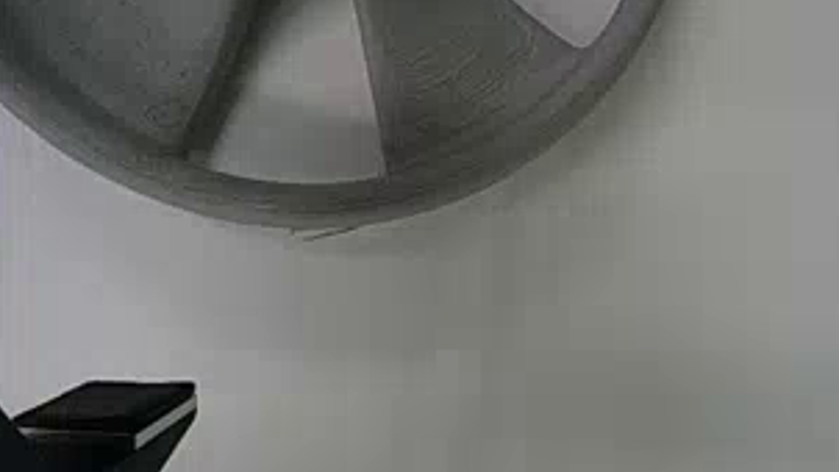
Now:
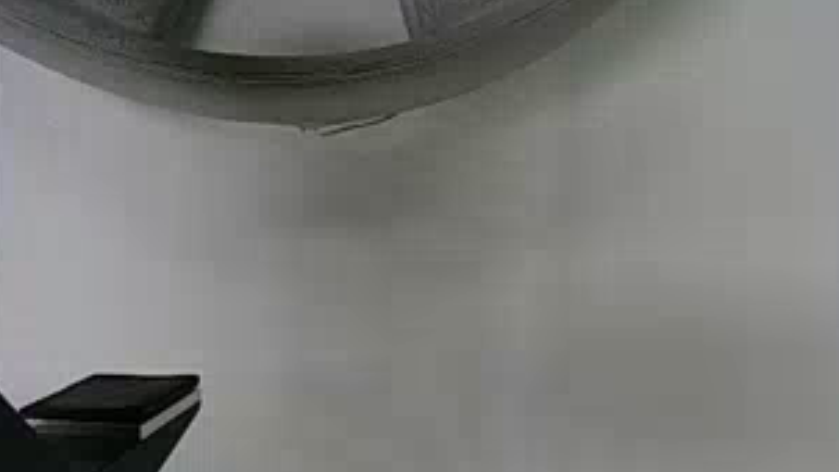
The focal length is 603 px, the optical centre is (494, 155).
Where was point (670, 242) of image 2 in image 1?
[592, 335]
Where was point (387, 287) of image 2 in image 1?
[359, 362]
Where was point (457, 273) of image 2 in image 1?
[416, 353]
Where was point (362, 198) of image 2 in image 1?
[343, 289]
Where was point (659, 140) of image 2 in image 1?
[588, 249]
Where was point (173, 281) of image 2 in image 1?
[187, 351]
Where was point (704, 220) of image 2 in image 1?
[621, 317]
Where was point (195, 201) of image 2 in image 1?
[209, 286]
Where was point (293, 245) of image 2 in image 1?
[285, 325]
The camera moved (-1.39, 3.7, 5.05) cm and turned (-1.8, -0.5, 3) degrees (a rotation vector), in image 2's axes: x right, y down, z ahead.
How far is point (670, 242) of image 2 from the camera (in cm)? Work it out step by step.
In image 1: (592, 335)
Lens distortion: small
Corrected for the turn = (592, 335) rotated by (1.8, 0.5, -3) degrees = (605, 309)
Shift in y = 309 − 242 = 67 px
Pixels from centre = 309 − 155 = 154 px
Depth = (focal length × move down − pixels from centre × move ahead) / shift = (603 × 3.7 − 154 × 5.05) / 67 = (2231.1 − 777.7) / 67 = 1453.4 / 67 = 21.7 cm
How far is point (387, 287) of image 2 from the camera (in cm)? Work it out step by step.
In image 1: (359, 362)
Lens distortion: small
Corrected for the turn = (359, 362) rotated by (1.8, 0.5, -3) degrees = (376, 347)
Shift in y = 347 − 287 = 60 px
Pixels from centre = 347 − 155 = 192 px
Depth = (focal length × move down − pixels from centre × move ahead) / shift = (603 × 3.7 − 192 × 5.05) / 60 = (2231.1 − 969.6) / 60 = 1261.5 / 60 = 21.0 cm
